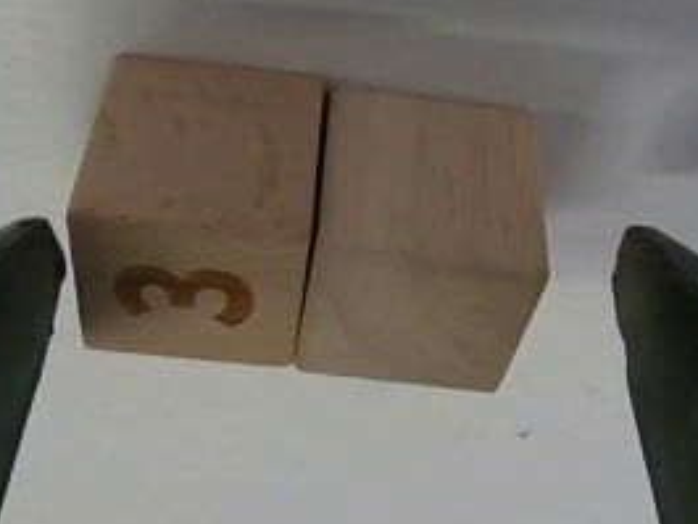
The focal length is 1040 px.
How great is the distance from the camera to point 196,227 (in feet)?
0.42

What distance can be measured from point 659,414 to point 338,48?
63 millimetres

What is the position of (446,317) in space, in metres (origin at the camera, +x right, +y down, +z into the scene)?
(0.013, 0.007, 0.138)

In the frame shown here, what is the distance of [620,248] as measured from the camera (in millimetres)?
158

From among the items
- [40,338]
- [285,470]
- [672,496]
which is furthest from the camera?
[285,470]

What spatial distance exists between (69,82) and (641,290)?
0.276 feet

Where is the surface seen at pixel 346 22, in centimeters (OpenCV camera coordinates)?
(0.0, -3.2, 13.6)

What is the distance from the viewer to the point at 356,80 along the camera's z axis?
0.474ft

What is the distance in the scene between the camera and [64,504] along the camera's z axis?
0.854 ft

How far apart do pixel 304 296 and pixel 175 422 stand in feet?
0.32

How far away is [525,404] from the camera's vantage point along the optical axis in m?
0.21

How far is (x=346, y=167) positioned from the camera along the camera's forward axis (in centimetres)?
13.7

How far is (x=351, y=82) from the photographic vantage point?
14.5 cm

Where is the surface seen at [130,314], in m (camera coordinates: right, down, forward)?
(-0.029, 0.007, 0.142)

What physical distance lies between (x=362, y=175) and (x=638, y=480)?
0.443 feet

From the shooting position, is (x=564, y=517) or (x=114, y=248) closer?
(x=114, y=248)

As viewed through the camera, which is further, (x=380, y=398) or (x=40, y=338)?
(x=380, y=398)

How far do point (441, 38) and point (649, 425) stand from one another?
0.187 ft

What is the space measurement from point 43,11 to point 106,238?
0.03m

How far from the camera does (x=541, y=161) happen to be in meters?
0.16

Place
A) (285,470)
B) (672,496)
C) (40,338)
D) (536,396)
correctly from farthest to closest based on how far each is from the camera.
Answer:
(285,470) → (536,396) → (40,338) → (672,496)

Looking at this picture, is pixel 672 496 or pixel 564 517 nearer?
pixel 672 496

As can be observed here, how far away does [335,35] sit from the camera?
138 mm
